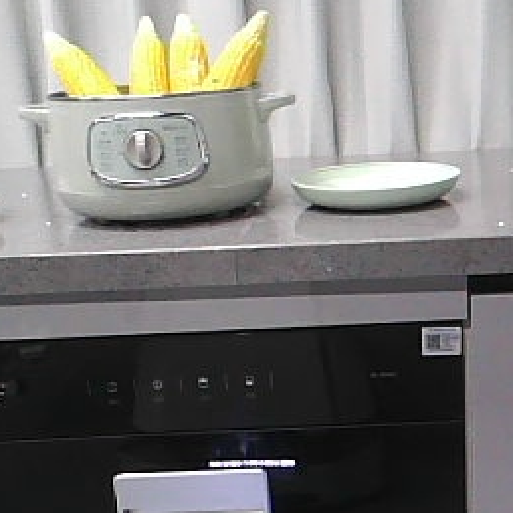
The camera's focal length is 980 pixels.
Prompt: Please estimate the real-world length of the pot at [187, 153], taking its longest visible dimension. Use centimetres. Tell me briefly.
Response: My estimate is 23.6 cm.

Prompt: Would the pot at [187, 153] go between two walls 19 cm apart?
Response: yes

